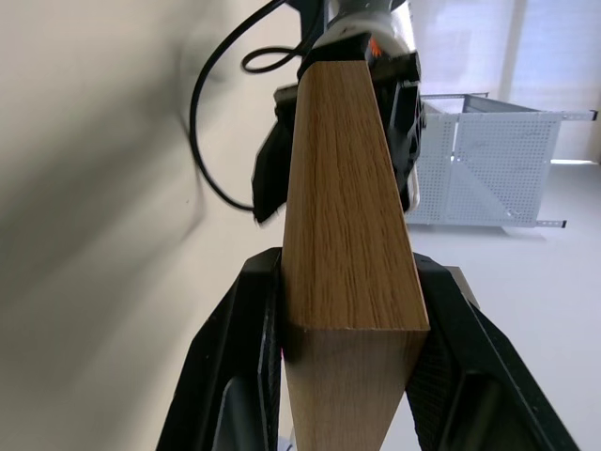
What's the distance to point column 355, row 293 from the camera position?
A) 6.7 cm B) 3.4 cm
A)
How far does point column 346, row 249 lie from the point of view of this shot?
A) 7.3 cm B) 12.2 cm C) 4.4 cm
A)
Could you tell me how far apart point column 399, row 342 and point column 330, row 313 really are?
1.4 cm
Where along the depth axis is point column 325, row 209, counting from the camera?
A) 8.0 cm B) 12.0 cm
A)
Guess how far point column 399, row 342 is from the lens.
A) 3.9 cm B) 11.1 cm C) 6.6 cm D) 2.3 cm
C)
please estimate depth for point column 330, row 313
A) 6.5 cm B) 4.5 cm
A)
Is the gap between the camera and point column 324, row 143 smaller than 5 cm?
A) Yes B) No
B)
